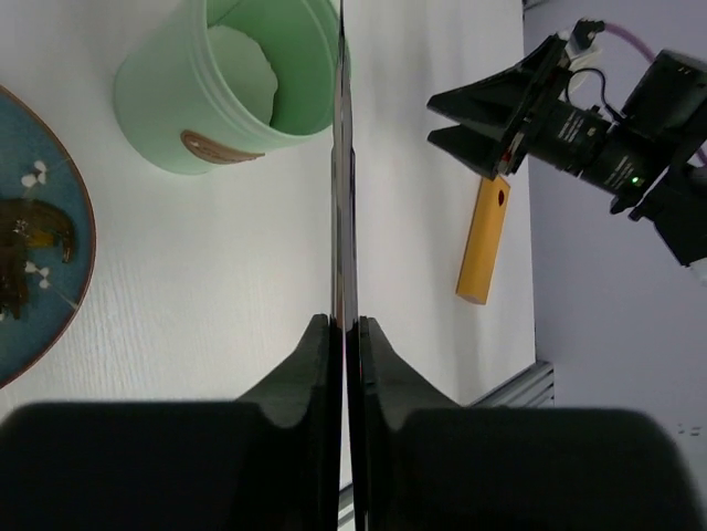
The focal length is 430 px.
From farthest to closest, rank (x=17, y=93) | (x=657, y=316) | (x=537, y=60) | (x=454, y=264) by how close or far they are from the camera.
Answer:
(x=657, y=316)
(x=454, y=264)
(x=537, y=60)
(x=17, y=93)

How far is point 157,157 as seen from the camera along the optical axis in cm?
32.9

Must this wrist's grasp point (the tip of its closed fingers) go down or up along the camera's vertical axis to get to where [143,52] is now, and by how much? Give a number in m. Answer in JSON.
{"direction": "up", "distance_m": 0.160}

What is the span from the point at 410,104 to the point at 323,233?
0.745 feet

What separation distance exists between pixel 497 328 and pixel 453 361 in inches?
5.42

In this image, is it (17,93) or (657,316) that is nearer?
(17,93)

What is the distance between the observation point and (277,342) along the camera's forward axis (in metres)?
0.430

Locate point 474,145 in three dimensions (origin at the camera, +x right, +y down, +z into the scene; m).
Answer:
(0.127, -0.133, 0.459)

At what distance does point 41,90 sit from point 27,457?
351mm

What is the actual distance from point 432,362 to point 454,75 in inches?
16.42

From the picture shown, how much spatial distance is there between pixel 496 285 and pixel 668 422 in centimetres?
72.7

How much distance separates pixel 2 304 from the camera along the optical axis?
0.877 ft

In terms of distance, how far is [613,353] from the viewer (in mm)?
813

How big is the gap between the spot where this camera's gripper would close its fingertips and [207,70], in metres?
0.163

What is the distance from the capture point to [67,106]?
11.93 inches

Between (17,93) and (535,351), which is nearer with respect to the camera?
(17,93)

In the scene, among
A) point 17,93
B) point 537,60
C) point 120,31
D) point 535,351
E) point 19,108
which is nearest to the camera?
point 19,108

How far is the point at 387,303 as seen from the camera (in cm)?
53.9

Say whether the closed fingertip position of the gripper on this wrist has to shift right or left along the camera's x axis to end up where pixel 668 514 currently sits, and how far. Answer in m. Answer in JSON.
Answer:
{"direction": "right", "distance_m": 0.024}

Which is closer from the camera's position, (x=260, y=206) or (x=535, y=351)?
(x=260, y=206)

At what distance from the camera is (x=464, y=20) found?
2.109 feet

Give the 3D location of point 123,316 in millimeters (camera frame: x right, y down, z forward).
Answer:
(-180, 37, 331)

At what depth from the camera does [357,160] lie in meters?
0.498

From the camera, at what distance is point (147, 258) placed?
0.343 meters

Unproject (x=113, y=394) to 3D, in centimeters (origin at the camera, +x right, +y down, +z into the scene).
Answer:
(-18.6, 9.6, 32.8)

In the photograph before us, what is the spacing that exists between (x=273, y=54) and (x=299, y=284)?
0.715ft

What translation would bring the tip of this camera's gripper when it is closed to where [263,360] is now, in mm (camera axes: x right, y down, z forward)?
(-87, 69, 270)
